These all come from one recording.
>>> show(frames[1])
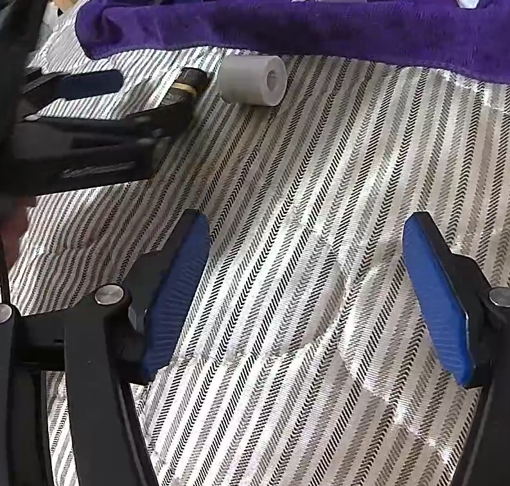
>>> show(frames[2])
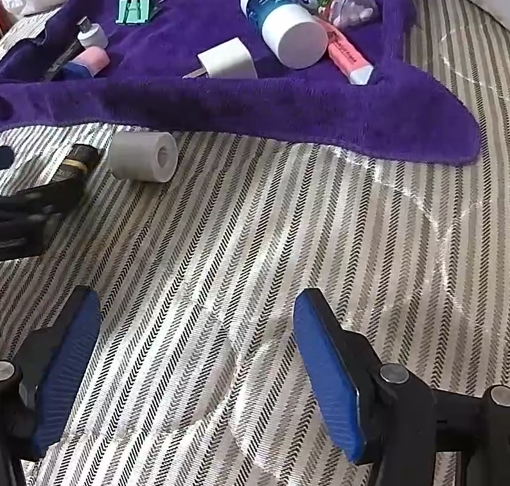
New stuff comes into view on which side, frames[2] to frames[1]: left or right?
Left.
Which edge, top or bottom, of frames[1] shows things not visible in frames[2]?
Bottom.
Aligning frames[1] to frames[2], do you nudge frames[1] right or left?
Left.
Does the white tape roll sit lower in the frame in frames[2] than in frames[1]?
Yes.
